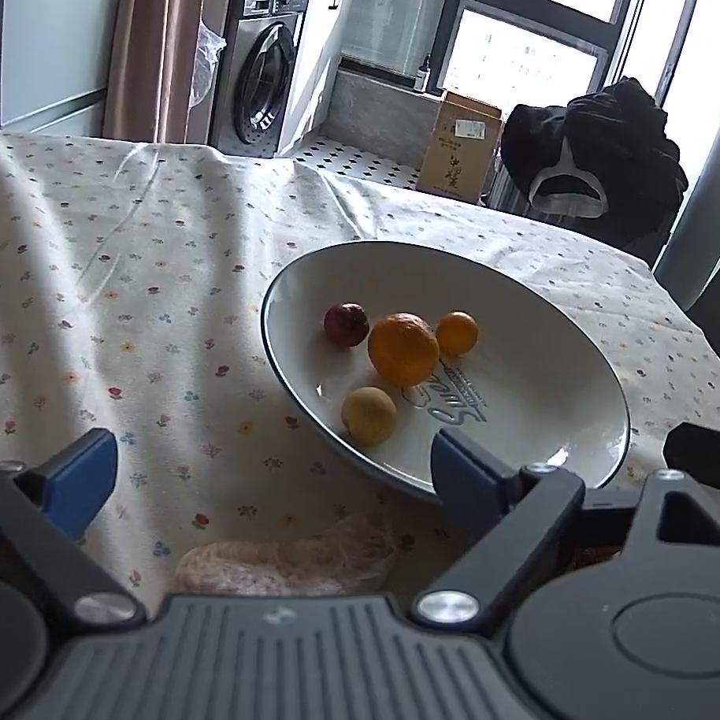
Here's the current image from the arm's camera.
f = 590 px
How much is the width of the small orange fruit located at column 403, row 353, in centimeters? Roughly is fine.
About 3 cm, judging by the image.
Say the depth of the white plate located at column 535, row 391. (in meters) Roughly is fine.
It's 0.32 m away.
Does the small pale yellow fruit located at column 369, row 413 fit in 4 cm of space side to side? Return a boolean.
true
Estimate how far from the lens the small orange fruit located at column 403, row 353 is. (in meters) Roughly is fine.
It's 0.29 m away.
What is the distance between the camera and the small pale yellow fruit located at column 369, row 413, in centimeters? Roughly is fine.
Maybe 26 cm.
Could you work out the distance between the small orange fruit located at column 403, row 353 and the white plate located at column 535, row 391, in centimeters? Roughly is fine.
Estimated: 10 cm.
